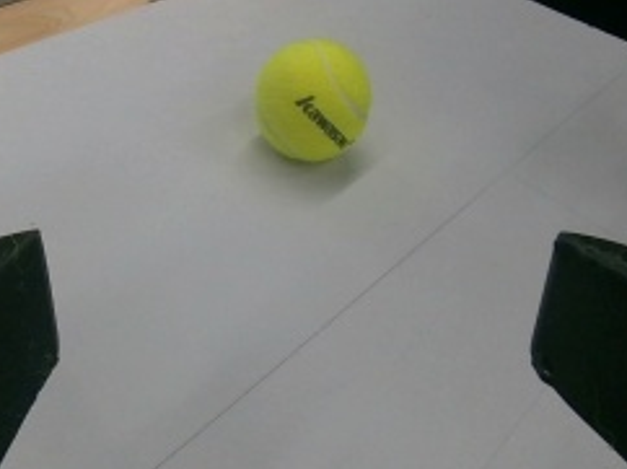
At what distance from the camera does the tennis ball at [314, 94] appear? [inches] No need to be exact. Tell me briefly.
The z-distance from the camera to the tennis ball at [314, 94] is 12in.
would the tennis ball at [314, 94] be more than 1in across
yes
